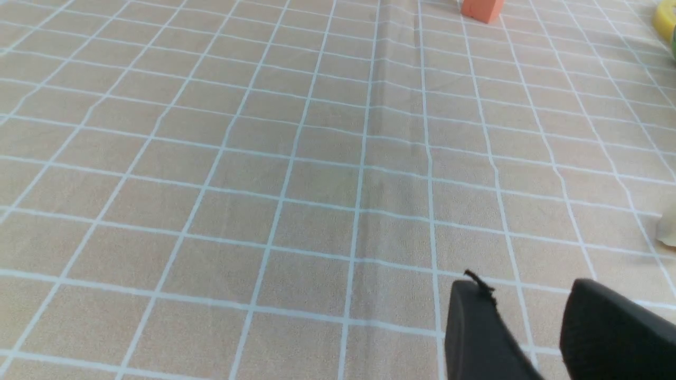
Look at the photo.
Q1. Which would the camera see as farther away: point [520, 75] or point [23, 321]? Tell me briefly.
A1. Looks like point [520, 75].

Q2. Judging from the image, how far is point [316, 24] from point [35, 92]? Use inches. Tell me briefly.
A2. Around 10.2 inches, point to point.

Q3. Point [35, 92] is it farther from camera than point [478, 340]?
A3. Yes

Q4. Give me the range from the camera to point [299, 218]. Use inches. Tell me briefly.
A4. About 11.4 inches.

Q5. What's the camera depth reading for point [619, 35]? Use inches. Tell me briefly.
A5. Roughly 22.6 inches.

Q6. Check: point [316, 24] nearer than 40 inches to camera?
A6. Yes

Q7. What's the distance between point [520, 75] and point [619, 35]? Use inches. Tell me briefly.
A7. Close to 8.3 inches.

